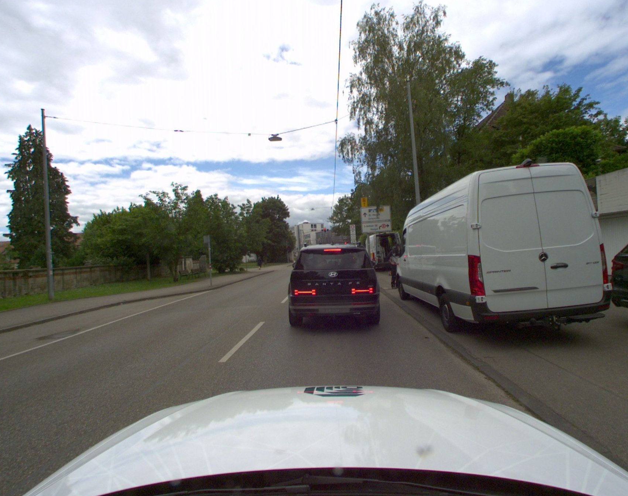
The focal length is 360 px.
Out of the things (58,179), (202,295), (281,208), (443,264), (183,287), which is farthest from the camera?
(281,208)

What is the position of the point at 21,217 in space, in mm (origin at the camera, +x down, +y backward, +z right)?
(-3772, -46003, -36072)

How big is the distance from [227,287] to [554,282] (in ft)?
59.0

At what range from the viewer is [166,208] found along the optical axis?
2501 centimetres

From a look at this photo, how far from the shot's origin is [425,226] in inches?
295

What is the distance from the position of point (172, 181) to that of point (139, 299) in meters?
10.0

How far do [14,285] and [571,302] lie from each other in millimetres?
22415

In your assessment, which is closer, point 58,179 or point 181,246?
point 181,246

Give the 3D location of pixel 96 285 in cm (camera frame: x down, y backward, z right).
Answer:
(251, -2477, -1455)

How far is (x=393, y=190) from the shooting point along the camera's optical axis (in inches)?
824

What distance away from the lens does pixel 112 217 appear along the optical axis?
30844mm

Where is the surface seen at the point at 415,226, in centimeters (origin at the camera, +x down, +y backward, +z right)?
(-50, -844, 244)

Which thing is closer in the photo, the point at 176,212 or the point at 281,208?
the point at 176,212

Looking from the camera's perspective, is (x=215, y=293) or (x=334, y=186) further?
(x=334, y=186)

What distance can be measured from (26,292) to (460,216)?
21514mm

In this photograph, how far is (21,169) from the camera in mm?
46856

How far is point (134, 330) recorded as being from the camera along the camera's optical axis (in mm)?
8280

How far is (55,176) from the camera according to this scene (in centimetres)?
4944

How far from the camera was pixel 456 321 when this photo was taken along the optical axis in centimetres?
612

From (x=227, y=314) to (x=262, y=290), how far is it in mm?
5898

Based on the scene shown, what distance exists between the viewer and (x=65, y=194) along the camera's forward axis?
5011cm

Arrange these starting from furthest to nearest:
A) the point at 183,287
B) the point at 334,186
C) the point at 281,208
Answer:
1. the point at 281,208
2. the point at 334,186
3. the point at 183,287

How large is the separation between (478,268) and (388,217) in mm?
19067
